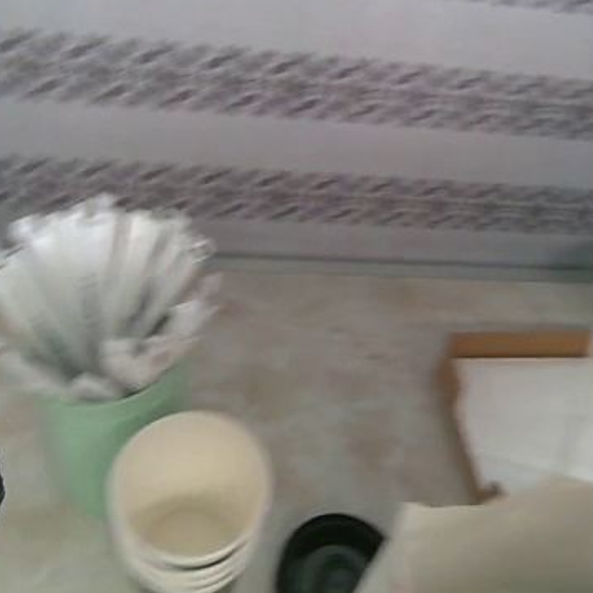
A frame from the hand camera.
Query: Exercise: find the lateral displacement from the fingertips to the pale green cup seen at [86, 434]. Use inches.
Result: 5.7 in left.
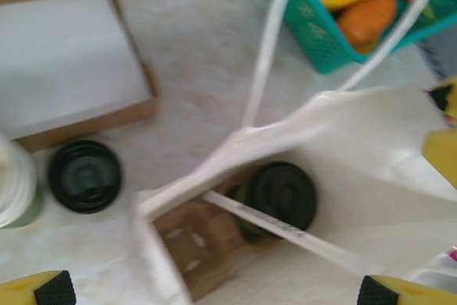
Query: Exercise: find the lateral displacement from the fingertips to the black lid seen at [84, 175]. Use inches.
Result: 6.6 in left.
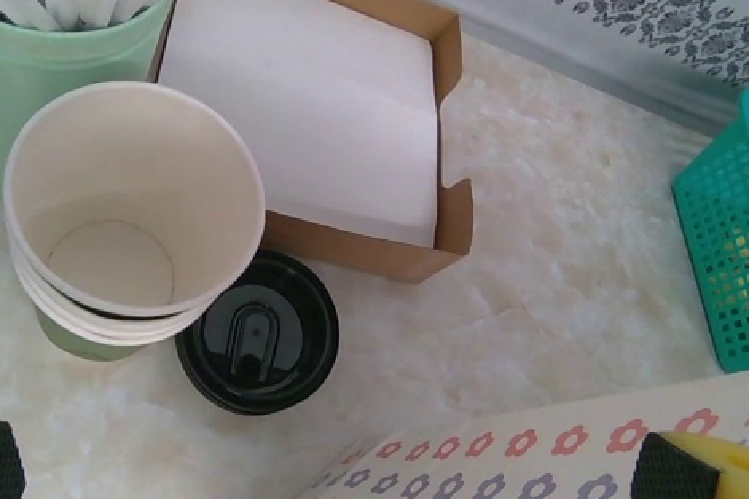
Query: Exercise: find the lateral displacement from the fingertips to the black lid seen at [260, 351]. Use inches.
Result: 1.5 in left.
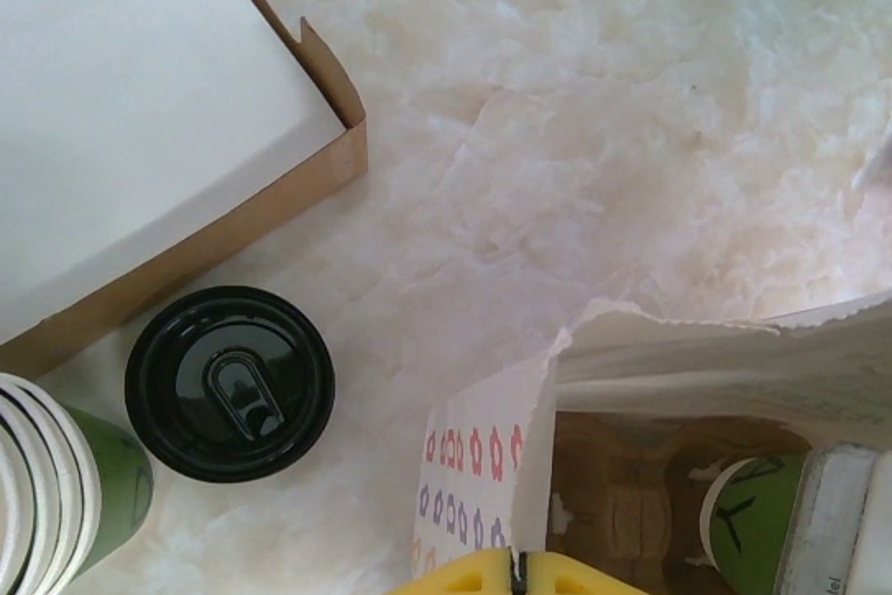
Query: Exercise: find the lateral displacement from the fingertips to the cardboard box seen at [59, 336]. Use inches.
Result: 8.0 in left.
